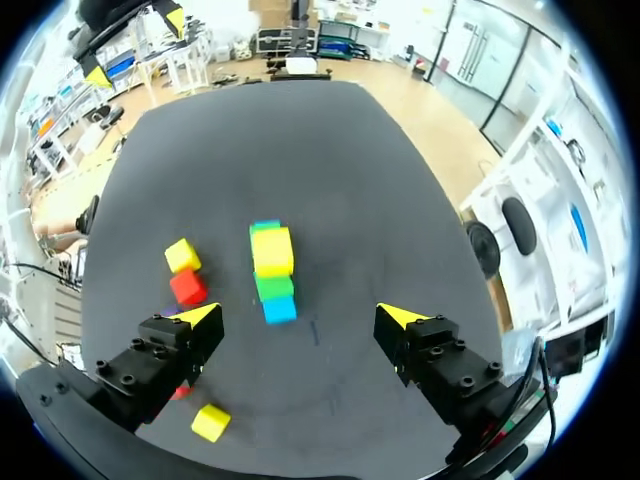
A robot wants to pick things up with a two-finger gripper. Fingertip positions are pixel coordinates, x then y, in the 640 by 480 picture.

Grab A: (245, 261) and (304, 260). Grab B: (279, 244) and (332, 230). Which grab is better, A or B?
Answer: A

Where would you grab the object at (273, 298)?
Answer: [[243, 272], [304, 270]]

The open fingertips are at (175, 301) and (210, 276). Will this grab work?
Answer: Yes

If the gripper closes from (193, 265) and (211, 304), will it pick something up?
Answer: No

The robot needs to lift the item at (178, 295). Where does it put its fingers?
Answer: [[176, 300], [210, 278]]

